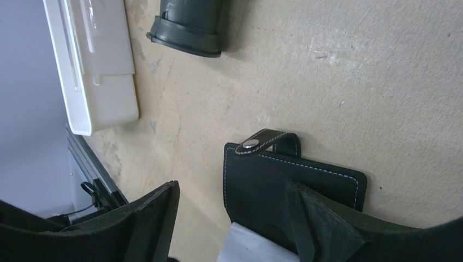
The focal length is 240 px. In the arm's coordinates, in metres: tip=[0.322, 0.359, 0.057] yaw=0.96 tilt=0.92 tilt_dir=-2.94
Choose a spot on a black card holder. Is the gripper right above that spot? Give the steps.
Black card holder: pixel (259, 169)
Spot straight below the gripper: (263, 163)
Gap right in the picture ≈ -0.003 m
Gap up in the picture ≈ -0.006 m
Picture right, in the arm's axes = (cos(yaw), sin(yaw)) = (cos(0.96), sin(0.96)) = (0.574, 0.819)
Picture up, in the arm's axes = (-sin(yaw), cos(yaw)) = (-0.819, 0.574)
Move = gap right × picture right + gap up × picture up = -0.003 × (0.574, 0.819) + (-0.006) × (-0.819, 0.574) = (0.003, -0.006) m
Goal = tip + move = (0.322, 0.359) + (0.003, -0.006) = (0.325, 0.353) m
Distance to move = √(0.003² + (-0.006)²) = 0.007 m
Lined up (within 0.02 m)? 0.007 < 0.02, so yes
